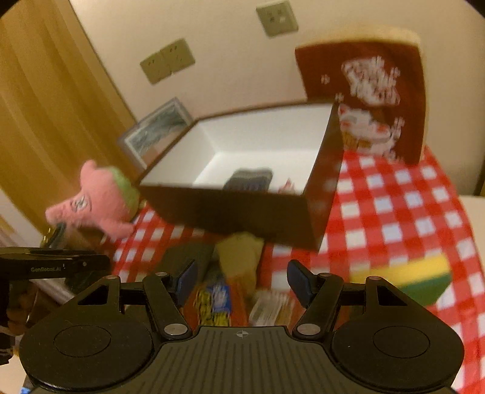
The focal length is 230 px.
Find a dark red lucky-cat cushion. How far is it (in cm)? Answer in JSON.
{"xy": [373, 91], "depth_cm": 28.8}
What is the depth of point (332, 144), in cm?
31.7
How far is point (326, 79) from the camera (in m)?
0.335
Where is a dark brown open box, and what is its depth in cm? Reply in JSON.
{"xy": [242, 212], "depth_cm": 30.2}
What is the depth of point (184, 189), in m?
0.326
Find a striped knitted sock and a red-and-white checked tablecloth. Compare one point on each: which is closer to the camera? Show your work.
Striped knitted sock: pixel (249, 179), depth ≈ 43.9 cm
Red-and-white checked tablecloth: pixel (394, 212), depth ≈ 29.0 cm
Compare the depths: 29.0 < 43.9
Answer: red-and-white checked tablecloth
